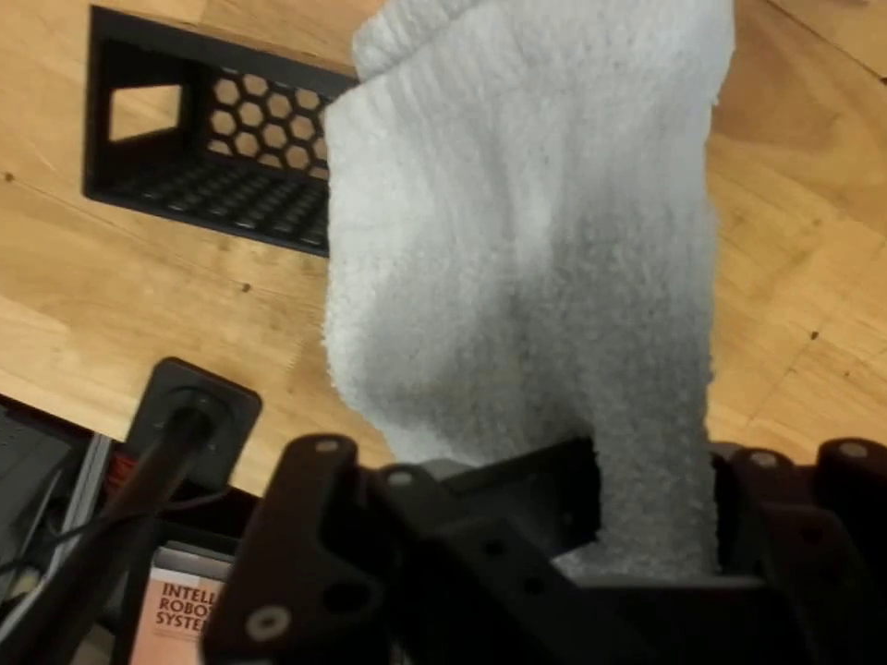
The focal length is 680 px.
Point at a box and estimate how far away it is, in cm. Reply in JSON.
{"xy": [150, 46], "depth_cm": 26.0}
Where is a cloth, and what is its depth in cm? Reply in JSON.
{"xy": [519, 232], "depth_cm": 15.9}
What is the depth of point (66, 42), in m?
0.388
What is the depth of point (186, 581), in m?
0.949
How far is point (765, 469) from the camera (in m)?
0.121
